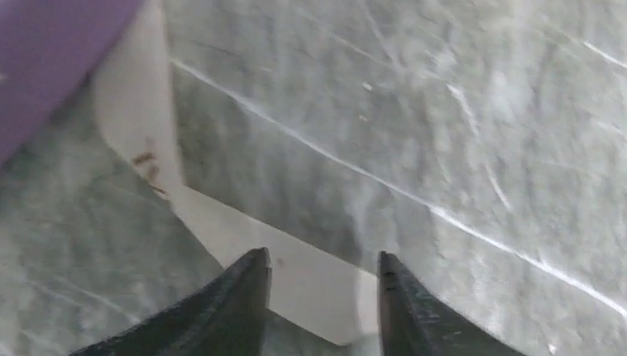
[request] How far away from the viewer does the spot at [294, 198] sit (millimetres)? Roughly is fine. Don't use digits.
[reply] One hundred sixty-six millimetres.
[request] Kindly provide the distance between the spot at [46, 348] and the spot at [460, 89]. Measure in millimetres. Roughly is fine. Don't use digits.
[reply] One hundred fifty-four millimetres.
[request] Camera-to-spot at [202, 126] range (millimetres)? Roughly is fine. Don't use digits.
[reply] One hundred sixty-four millimetres.
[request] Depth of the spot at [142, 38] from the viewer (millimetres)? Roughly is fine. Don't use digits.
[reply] One hundred sixty-four millimetres.
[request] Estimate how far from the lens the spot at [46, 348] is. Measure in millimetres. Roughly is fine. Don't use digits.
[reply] One hundred fifty-nine millimetres.
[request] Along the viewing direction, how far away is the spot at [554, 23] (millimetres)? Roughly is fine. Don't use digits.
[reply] One hundred seventy-four millimetres.
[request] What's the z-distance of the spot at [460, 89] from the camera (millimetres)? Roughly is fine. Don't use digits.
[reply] One hundred seventy-one millimetres.
